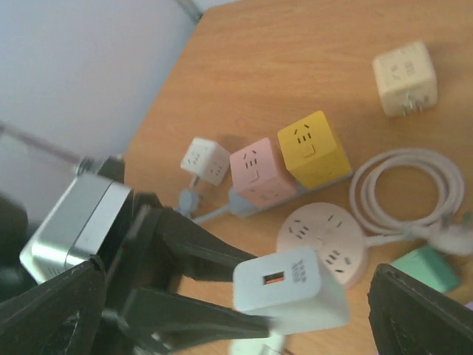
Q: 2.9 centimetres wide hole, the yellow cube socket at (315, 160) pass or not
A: Nope.
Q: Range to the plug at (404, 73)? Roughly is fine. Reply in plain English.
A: The estimated depth of the plug at (404, 73) from the camera is 32 centimetres.
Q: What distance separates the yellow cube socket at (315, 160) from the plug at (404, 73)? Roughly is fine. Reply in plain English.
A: The vector from the yellow cube socket at (315, 160) to the plug at (404, 73) has a length of 14 centimetres.
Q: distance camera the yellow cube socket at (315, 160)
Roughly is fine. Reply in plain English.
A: Seen from the camera, the yellow cube socket at (315, 160) lies at a depth of 31 centimetres.
